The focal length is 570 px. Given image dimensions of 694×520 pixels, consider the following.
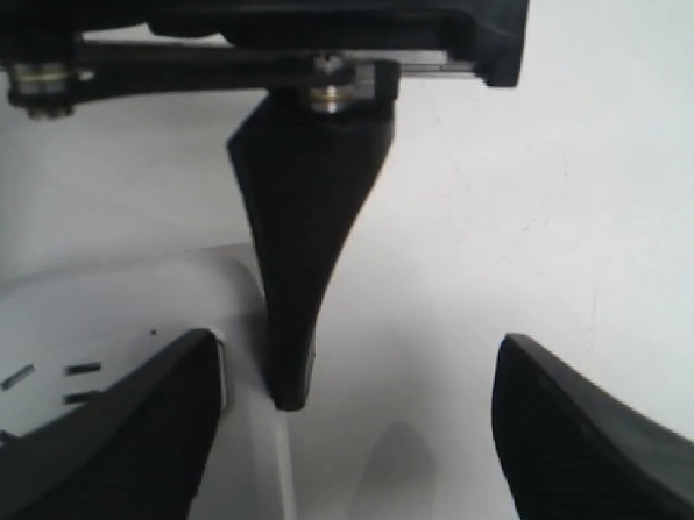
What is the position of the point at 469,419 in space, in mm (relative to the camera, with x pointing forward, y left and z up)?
(153, -32, -42)

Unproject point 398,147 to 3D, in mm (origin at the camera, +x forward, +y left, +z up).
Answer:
(184, -17, 36)

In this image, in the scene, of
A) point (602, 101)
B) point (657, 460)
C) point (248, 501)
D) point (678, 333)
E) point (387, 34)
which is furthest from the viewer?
point (602, 101)

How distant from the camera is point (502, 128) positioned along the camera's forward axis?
186 mm

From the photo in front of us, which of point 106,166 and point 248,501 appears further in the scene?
point 106,166

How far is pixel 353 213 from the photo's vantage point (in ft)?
0.31

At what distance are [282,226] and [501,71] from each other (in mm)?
45

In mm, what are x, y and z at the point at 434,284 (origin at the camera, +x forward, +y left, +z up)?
(167, -26, -7)

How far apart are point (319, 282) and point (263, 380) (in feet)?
0.12

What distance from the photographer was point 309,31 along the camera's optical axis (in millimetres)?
89

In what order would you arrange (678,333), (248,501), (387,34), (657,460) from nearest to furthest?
(657,460)
(387,34)
(248,501)
(678,333)

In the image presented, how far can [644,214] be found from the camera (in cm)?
17.5

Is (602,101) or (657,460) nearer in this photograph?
(657,460)

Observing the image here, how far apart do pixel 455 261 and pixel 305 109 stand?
0.09 metres

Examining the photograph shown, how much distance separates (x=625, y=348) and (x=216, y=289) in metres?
0.11

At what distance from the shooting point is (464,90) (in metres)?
0.19

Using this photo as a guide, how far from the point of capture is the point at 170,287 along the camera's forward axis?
5.44 inches

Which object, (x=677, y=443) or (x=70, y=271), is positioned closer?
(x=677, y=443)

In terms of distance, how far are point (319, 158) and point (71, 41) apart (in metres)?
0.04

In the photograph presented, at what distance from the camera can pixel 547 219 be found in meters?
0.17

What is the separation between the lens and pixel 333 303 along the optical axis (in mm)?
165

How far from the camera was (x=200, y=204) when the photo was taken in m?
0.18

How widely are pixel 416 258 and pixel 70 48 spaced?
0.368 ft
